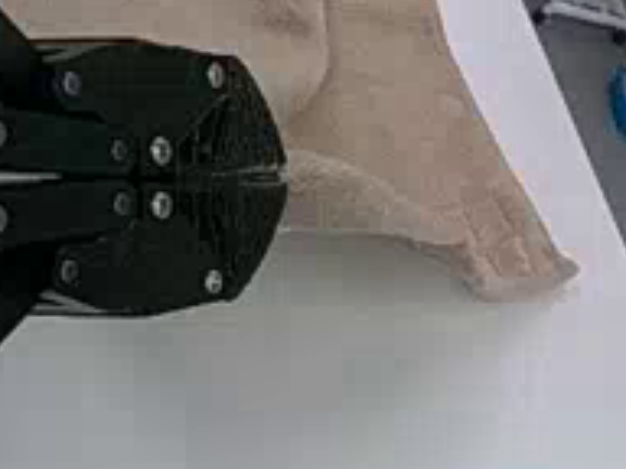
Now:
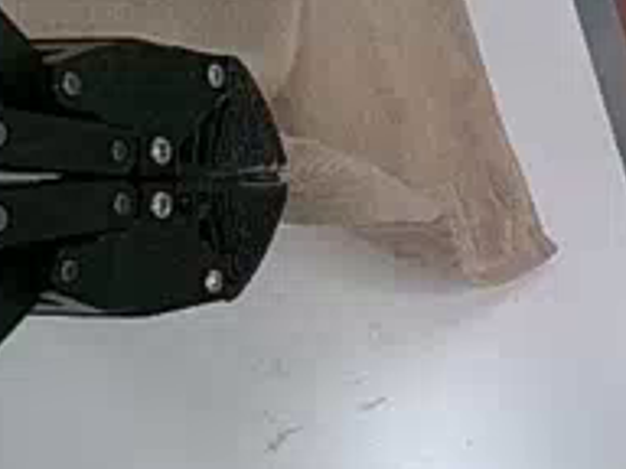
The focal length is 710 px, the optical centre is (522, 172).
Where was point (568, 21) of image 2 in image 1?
[601, 225]
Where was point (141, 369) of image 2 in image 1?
out of view
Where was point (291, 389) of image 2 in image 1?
out of view
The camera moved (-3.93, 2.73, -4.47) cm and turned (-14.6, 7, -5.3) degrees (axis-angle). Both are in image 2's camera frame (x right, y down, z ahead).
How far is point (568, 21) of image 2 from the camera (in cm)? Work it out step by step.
Same point in image 1: (601, 225)
Lens distortion: small
Corrected for the turn = (601, 225) rotated by (14.6, -7, 5.3) degrees = (517, 46)
Disparity in x = 517 − 568 = -51 px
Pixels from centre = 517 − 522 = -5 px
Depth = (focal length × move right − pixels from centre × move ahead) / disparity = (710 × (-3.93) − (-5) × (-4.47)) / (-51) = (-2790.3 − 22.35) / (-51) = -2812.65 / (-51) = 55.1 cm
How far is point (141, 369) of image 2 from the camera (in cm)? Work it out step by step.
Same point in image 1: out of view, so can't triangulate
Estimated depth ≈ 26.5 cm
